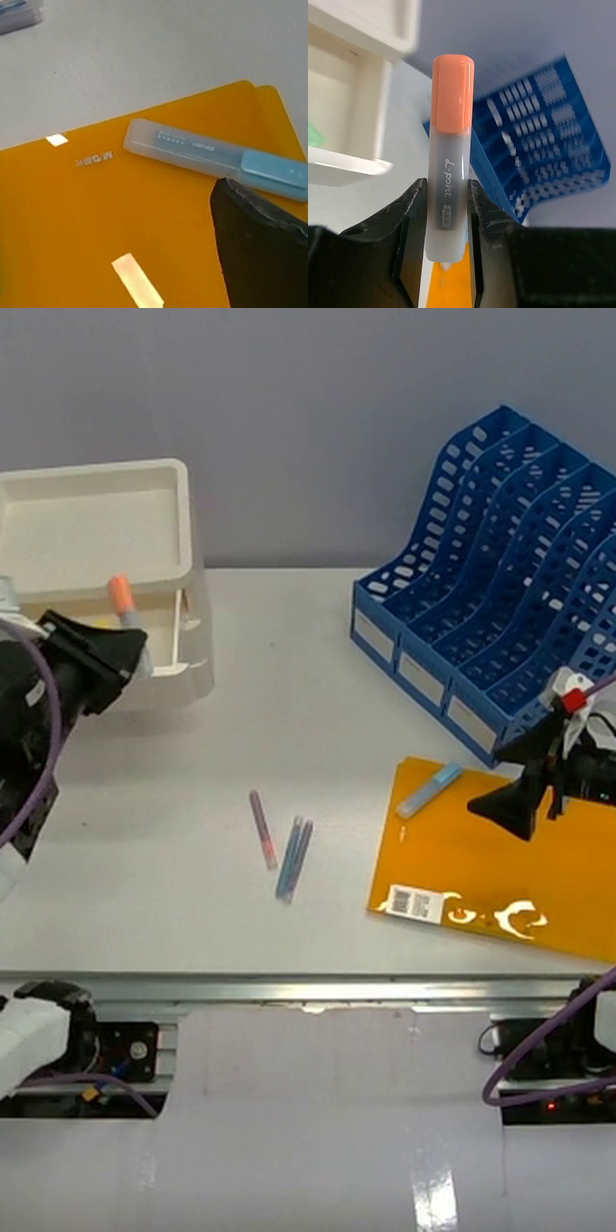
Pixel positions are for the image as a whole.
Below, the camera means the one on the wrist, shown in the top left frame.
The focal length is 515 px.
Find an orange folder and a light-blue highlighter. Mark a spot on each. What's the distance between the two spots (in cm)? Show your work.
Orange folder: pixel (101, 296), depth ≈ 30.3 cm
Light-blue highlighter: pixel (219, 157), depth ≈ 31.3 cm
Gap in the image plane ≈ 10.9 cm
Depth gap = 31.3 − 30.3 = 1.0 cm
Total distance = √(gap in the image plane² + depth gap²) = √(10.9² + 1.0²) = 10.9 cm
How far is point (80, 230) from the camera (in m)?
0.320
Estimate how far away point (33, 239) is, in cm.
32.1
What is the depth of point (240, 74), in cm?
35.0
